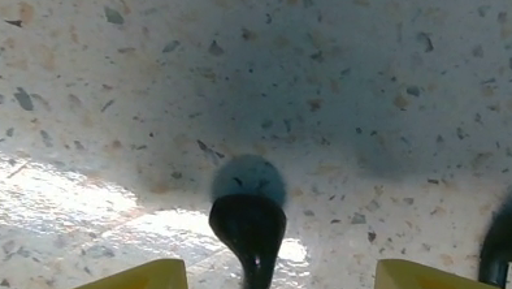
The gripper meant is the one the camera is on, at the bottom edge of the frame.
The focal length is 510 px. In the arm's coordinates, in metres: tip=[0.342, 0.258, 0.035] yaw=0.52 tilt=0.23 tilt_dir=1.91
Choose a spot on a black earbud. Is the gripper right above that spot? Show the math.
Black earbud: at (248, 233)
Where the gripper would land: (278, 248)
Offset right in the image ≈ -0.006 m
Offset up in the image ≈ 0.003 m
Image right, in the arm's axes = (cos(yaw), sin(yaw)) = (cos(0.52), sin(0.52)) = (0.868, 0.497)
Image up, in the arm's axes = (-sin(yaw), cos(yaw)) = (-0.497, 0.868)
Move = offset right × image right + offset up × image up = -0.006 × (0.868, 0.497) + 0.003 × (-0.497, 0.868) = (-0.007, 0.000) m
Goal = tip + move = (0.342, 0.258) + (-0.007, 0.000) = (0.335, 0.258) m
Length of the move = √((-0.007)² + 0.000²) = 0.007 m
Lined up (within 0.02 m)? 0.007 < 0.02, so yes
